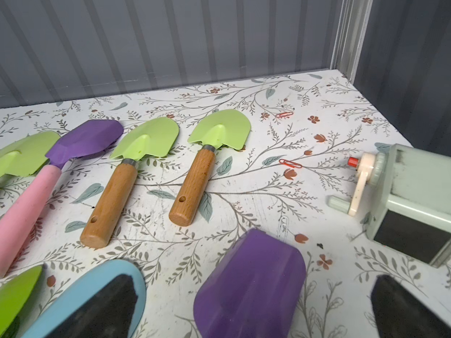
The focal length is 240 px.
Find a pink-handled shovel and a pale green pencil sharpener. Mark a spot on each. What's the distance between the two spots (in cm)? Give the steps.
Pink-handled shovel: pixel (250, 297), depth ≈ 16.6 cm
Pale green pencil sharpener: pixel (416, 203), depth ≈ 18.0 cm
Offset across the image ≈ 13.4 cm
Depth offset = 18.0 - 16.6 = 1.4 cm
Distance = √(offset across the image² + depth offset²) = √(13.4² + 1.4²) = 13.5 cm
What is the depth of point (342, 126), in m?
0.337
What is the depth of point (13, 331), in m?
0.174
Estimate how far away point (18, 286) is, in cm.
18.5
